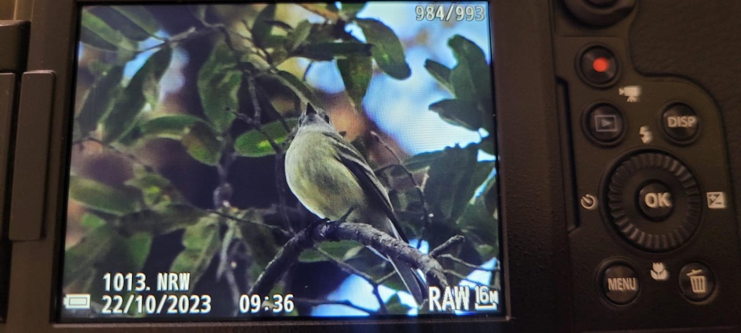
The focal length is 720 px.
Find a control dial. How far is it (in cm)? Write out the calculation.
Location: (653, 201)
Edge pixels: (627, 156), (678, 245)
Size in the image = √((678 - 627)² + (245 - 156)²) = 103 px
Physical size ≈ 2.4 cm
Distance from the camera = focal length · physical size / size in the image = 720 · 2.4 / 103 = 16.8 cm
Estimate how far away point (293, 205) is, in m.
0.169
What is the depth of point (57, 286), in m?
0.166
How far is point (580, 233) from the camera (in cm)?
17.1
